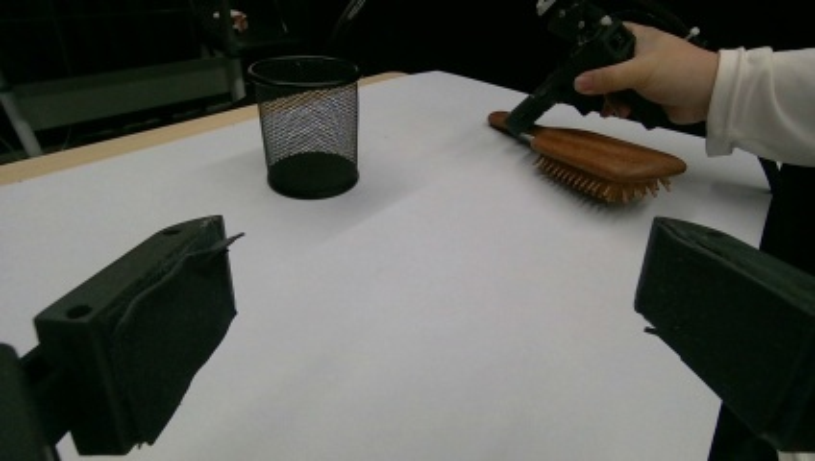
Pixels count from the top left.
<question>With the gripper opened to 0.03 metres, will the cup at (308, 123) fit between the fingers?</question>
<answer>no</answer>
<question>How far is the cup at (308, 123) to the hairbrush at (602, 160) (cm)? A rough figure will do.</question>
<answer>Straight line: 25 centimetres.</answer>
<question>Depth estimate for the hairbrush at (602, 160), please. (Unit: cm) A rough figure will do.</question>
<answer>That's 37 centimetres.</answer>
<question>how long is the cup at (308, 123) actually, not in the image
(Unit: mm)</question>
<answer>Roughly 126 millimetres.</answer>
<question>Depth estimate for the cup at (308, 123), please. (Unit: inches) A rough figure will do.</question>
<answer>That's 13 inches.</answer>
